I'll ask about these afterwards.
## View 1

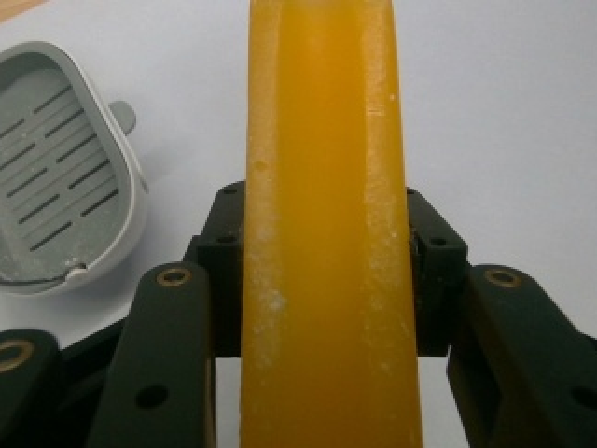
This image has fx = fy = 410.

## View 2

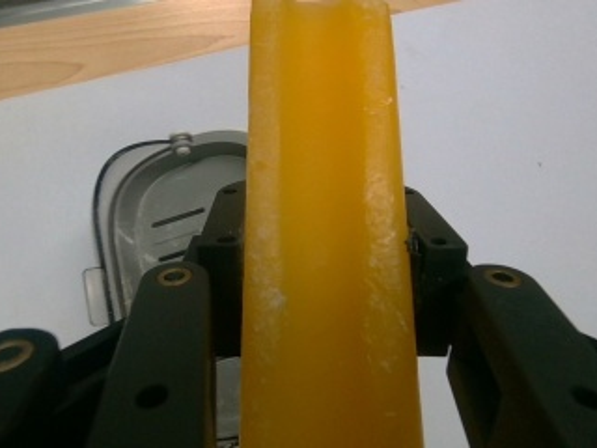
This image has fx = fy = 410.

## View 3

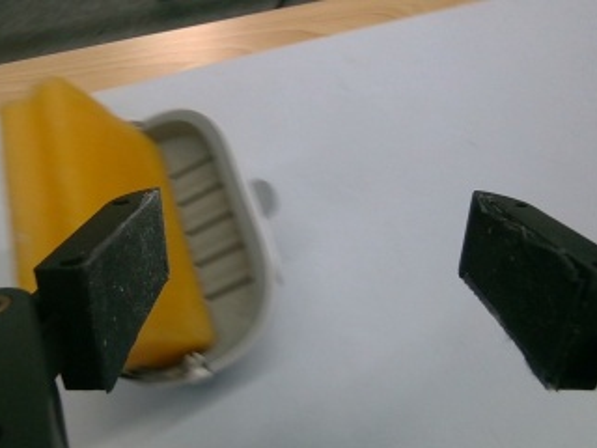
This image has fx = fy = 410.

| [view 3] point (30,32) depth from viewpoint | 769 millimetres. |
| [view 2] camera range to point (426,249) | 80 millimetres. |
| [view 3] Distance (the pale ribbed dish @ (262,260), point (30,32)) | 861 millimetres. |
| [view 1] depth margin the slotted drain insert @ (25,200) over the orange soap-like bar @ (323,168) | 119 millimetres. |
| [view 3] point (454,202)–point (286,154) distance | 117 millimetres. |
